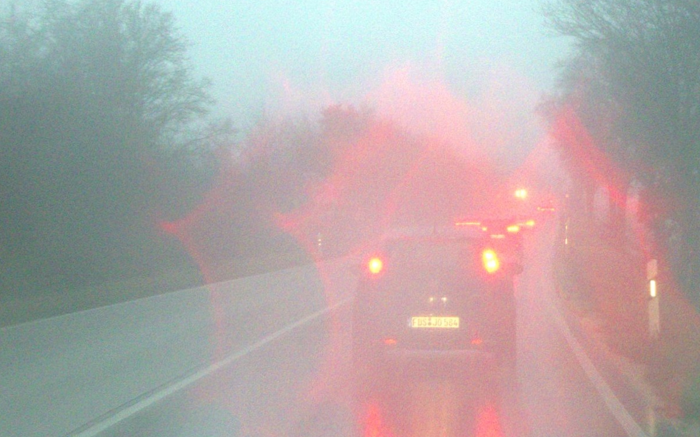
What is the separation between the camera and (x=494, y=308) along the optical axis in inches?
746

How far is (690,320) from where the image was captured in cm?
2365

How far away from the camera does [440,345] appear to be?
62.4ft

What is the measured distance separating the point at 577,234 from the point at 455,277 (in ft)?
181

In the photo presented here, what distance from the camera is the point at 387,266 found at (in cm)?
1924

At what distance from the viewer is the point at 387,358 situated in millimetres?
18999

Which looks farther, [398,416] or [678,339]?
[678,339]

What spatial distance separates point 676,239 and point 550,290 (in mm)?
4998

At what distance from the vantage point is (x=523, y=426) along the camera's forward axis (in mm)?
18793

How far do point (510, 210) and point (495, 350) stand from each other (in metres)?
51.7

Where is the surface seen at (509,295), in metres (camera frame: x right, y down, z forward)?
(1.52, 0.73, 19.05)

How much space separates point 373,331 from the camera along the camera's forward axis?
1906cm

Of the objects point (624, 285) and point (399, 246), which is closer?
point (399, 246)

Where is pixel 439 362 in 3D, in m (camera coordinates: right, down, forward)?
(0.85, 1.36, 19.02)

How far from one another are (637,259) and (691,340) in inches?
45.1

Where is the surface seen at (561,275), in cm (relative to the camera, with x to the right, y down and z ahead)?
(203, 55, 1922)

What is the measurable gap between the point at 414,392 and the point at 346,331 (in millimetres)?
869

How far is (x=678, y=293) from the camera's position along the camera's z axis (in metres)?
23.6

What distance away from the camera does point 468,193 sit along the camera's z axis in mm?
19304

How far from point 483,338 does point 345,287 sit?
140 cm
